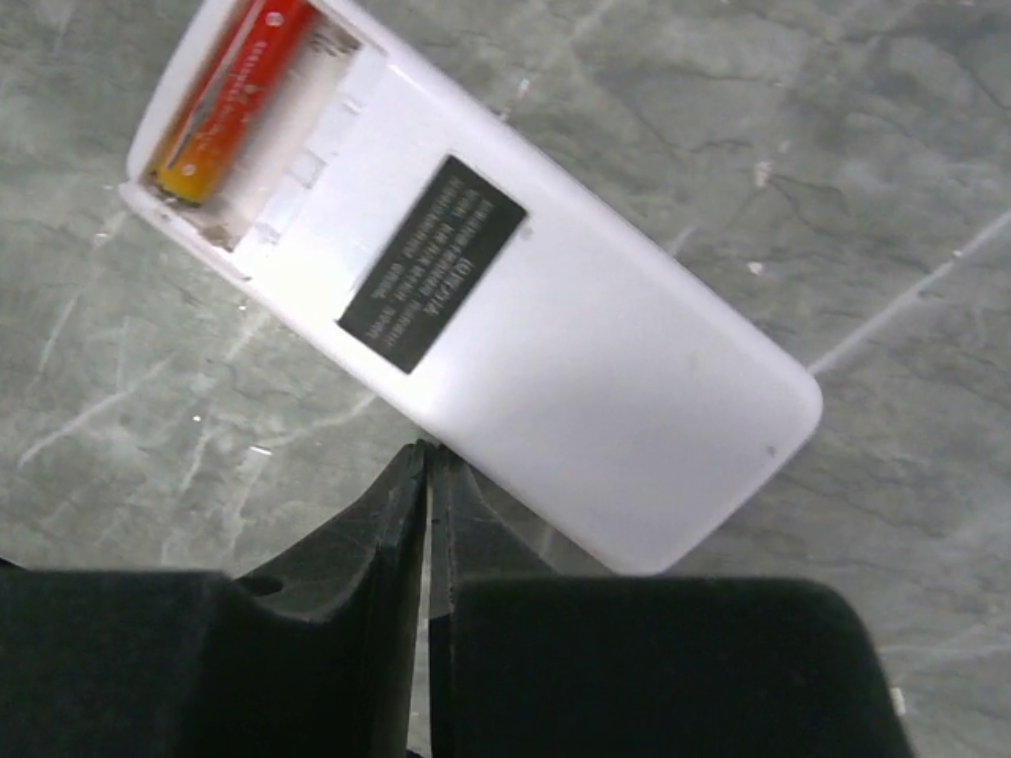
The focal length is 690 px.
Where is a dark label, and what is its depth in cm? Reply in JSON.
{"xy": [465, 220], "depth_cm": 11.9}
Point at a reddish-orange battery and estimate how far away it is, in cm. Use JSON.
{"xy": [240, 98], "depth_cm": 12.0}
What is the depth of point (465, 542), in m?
0.090
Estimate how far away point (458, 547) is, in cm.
8.9
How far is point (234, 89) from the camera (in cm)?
12.0
